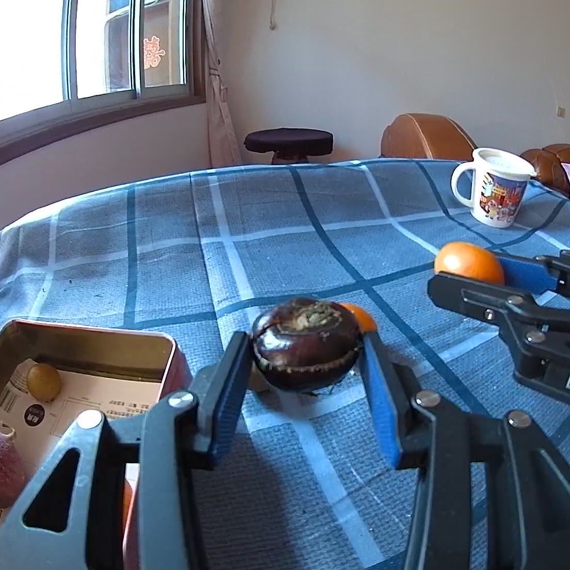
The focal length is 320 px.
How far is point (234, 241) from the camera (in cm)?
32.4
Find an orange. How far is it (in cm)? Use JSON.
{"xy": [461, 258], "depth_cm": 14.4}
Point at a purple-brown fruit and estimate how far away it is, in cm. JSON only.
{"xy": [306, 342], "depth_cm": 10.4}
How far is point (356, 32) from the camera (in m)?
1.886
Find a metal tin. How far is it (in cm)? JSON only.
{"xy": [117, 354], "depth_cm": 16.6}
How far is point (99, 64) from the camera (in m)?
1.088
